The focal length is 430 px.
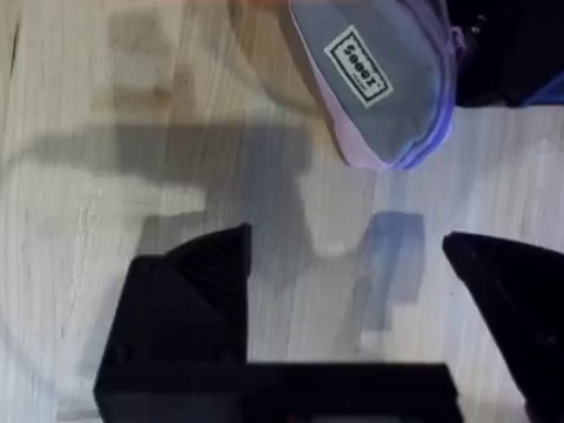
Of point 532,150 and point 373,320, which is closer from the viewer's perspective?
point 373,320

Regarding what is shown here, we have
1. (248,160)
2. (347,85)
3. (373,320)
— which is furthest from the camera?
(373,320)

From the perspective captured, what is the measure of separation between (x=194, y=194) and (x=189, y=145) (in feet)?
0.101

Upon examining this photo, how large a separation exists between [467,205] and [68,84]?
0.270m

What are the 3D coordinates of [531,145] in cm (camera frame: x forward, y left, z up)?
(31.5, -17.6, 4.7)

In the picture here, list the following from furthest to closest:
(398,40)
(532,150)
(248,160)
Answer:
(532,150), (248,160), (398,40)

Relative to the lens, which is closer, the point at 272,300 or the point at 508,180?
the point at 272,300

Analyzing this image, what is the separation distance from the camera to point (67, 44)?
245mm

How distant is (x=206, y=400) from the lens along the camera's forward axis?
0.323 ft

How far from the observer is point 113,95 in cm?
25.1

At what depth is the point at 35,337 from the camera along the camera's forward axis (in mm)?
245

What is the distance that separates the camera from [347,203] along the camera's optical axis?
0.286 metres

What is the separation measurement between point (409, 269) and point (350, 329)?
0.187ft

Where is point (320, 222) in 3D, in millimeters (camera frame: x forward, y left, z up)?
(282, -25, -7)

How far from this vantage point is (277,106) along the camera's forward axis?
274 millimetres

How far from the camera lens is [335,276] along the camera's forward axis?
286mm

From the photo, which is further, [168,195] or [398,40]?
[168,195]

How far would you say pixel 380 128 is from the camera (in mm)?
243

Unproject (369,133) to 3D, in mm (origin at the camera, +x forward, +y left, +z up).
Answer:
(249, -50, 45)

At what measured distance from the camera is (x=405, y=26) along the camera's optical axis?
8.19 inches

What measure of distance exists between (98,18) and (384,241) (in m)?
0.228

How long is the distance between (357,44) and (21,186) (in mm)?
205

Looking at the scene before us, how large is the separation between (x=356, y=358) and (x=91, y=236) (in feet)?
0.621
